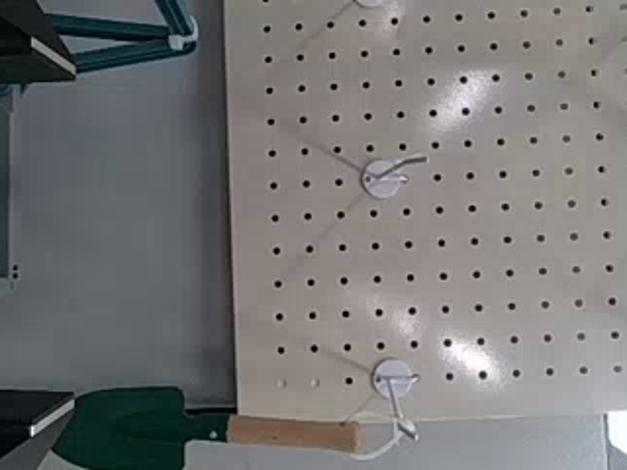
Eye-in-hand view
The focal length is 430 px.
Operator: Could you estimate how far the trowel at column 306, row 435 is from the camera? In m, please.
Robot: approximately 0.277 m
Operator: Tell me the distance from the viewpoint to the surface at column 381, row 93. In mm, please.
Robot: approximately 384 mm
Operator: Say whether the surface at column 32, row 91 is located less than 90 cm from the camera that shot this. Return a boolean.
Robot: true
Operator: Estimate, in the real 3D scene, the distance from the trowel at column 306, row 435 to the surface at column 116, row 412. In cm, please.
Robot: approximately 12.6 cm
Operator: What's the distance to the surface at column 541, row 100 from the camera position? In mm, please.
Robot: approximately 390 mm
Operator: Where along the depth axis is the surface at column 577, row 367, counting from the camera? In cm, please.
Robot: approximately 38.0 cm
